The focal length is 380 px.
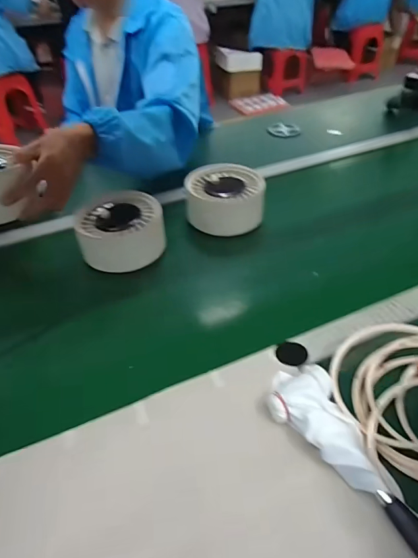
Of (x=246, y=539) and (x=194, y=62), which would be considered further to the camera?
(x=194, y=62)

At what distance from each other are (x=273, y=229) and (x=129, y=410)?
2.389 ft

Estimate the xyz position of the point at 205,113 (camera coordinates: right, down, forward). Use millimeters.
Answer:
(-10, -450, 1023)

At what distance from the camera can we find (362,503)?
34.3cm

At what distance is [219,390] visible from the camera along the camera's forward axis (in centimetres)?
43.7

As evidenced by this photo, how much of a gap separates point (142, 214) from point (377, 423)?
443mm

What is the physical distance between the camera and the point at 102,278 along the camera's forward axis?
2.243 ft

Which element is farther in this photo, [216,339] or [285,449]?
[216,339]

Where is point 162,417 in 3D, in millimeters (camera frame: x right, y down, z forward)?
(-51, 153, 416)

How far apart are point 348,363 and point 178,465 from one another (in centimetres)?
22.2

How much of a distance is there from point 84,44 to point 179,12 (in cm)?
28.2

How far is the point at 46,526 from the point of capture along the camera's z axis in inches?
14.11

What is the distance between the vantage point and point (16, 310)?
0.769 metres

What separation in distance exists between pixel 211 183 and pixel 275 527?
0.536 meters

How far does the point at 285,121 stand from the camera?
3.364 feet

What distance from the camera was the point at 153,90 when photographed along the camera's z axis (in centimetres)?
78.6

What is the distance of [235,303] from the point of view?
0.822 m

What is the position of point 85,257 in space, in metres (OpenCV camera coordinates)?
(-0.200, -0.035, 0.608)

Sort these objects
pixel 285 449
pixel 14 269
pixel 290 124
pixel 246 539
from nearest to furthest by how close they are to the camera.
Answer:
pixel 246 539 → pixel 285 449 → pixel 14 269 → pixel 290 124

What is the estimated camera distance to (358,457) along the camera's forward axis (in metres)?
0.355

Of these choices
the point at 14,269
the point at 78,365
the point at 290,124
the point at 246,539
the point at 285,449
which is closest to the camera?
the point at 246,539

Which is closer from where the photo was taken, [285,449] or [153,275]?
[285,449]

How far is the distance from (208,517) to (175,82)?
2.489 feet
